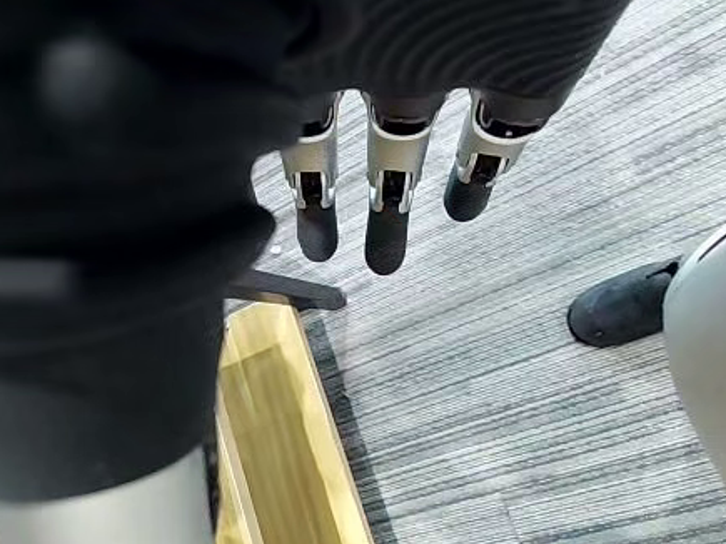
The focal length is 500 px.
Tell me the distance from the camera to point (615,297). Report lengths in mm.
About 492 millimeters.

Tell me the distance from the camera to point (448,496). Report lengths in mm.
About 558 millimeters.

Tell me the distance from the camera to point (583,115). Report lengths in mm.
About 540 millimeters.

Tell me the distance from the camera to point (351,523). Report lengths in mm.
About 512 millimeters.

Tell me the distance from the camera to point (466,4). Report lengths in mm.
About 71 millimeters.

Tell me the distance from the camera to point (611,227). Report lengths in mm.
About 519 millimeters.

